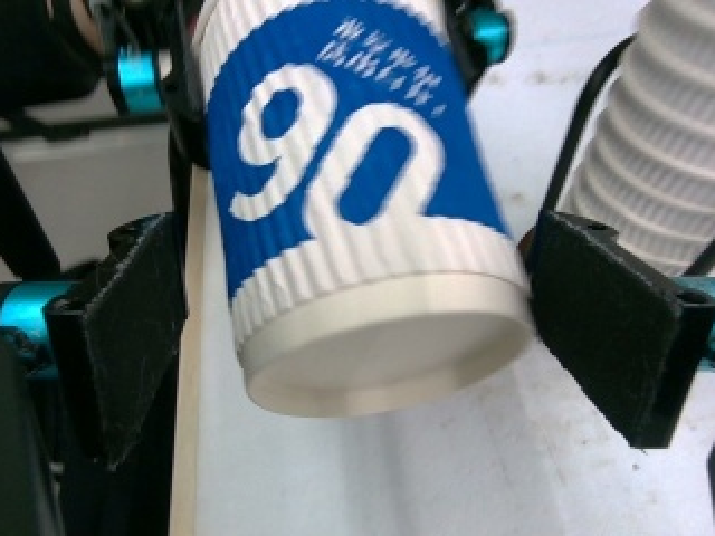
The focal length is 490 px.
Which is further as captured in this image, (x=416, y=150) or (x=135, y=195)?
(x=135, y=195)

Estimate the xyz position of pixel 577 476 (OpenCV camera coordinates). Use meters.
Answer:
(0.096, 0.092, 0.221)

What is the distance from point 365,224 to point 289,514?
168 mm

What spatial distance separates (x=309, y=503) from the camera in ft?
0.704

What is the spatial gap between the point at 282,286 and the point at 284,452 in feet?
0.520

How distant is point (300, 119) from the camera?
0.103m

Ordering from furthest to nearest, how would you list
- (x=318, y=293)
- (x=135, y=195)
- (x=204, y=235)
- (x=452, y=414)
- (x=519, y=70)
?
(x=135, y=195) > (x=519, y=70) > (x=204, y=235) > (x=452, y=414) > (x=318, y=293)

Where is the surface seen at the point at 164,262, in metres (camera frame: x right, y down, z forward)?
(-0.040, -0.001, 0.096)

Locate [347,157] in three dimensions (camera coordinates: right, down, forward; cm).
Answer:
(-0.2, -2.3, 10.0)

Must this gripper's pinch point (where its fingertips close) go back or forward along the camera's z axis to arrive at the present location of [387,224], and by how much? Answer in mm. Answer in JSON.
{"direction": "back", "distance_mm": 19}

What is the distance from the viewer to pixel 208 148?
0.118 metres

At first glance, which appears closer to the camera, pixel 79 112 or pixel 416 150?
pixel 416 150

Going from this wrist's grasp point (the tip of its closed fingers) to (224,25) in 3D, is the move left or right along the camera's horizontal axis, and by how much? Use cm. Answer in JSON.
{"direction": "left", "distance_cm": 3.4}

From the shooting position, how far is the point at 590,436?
9.14 inches

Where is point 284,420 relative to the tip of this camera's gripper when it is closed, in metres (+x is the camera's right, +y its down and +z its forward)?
(-0.036, 0.069, 0.125)

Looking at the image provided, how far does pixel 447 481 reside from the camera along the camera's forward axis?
8.68 inches

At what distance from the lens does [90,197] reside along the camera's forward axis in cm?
126.8

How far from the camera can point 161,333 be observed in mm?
92

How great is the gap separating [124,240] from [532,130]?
35.2 centimetres

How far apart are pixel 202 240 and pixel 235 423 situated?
131 millimetres

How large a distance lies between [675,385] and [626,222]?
0.153 m

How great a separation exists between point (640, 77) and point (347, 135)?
13.3 cm

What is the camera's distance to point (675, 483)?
0.720ft

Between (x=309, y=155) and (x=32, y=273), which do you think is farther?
(x=32, y=273)

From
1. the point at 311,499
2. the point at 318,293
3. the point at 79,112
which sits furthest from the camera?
the point at 79,112

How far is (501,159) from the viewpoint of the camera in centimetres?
35.6

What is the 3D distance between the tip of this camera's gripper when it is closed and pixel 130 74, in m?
0.096
